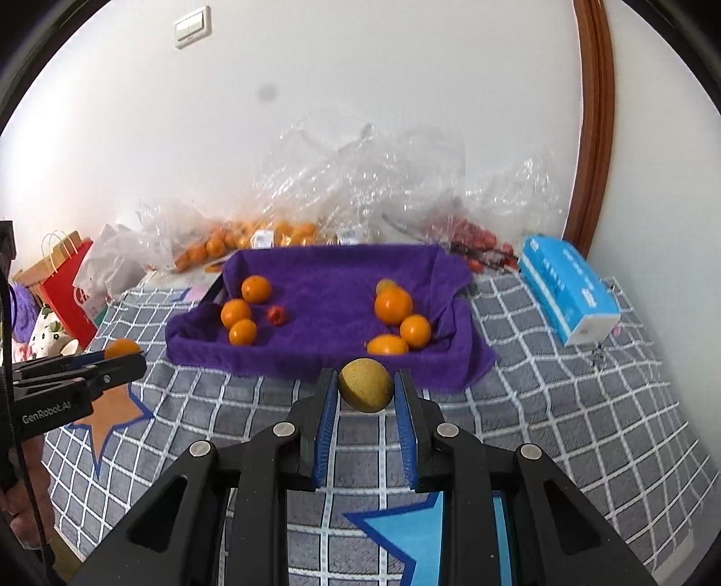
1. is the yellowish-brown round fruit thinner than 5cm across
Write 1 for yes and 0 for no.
1
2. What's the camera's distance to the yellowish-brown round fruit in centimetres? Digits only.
11.0
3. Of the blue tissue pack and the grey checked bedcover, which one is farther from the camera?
blue tissue pack
